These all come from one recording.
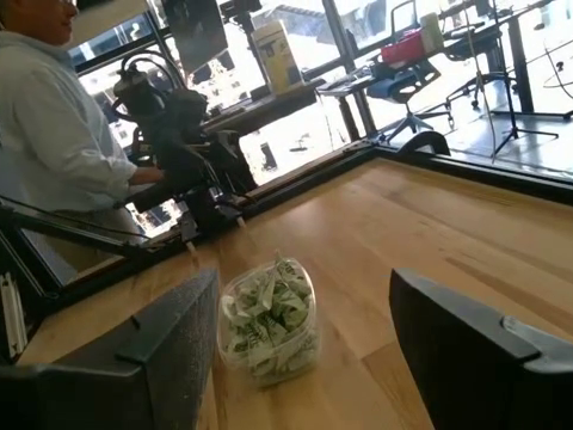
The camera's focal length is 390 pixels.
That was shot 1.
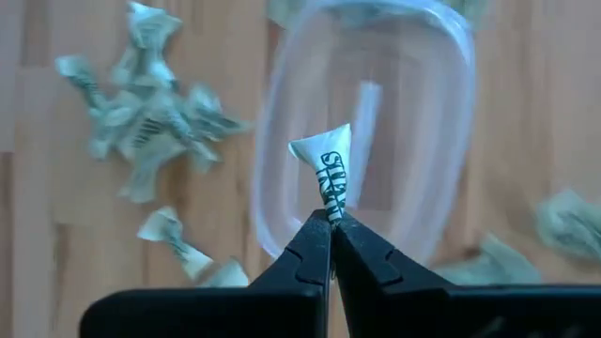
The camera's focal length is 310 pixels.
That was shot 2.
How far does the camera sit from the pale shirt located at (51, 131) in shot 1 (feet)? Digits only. 3.0
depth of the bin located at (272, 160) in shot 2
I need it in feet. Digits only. 0.7
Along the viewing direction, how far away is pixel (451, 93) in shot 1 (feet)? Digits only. 11.1
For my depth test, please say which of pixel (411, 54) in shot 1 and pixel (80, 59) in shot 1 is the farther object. pixel (80, 59) in shot 1
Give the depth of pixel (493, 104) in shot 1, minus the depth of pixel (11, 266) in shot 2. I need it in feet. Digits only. 9.8
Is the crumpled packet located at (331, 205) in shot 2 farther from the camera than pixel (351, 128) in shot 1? no
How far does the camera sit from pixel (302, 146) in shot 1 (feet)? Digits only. 10.5
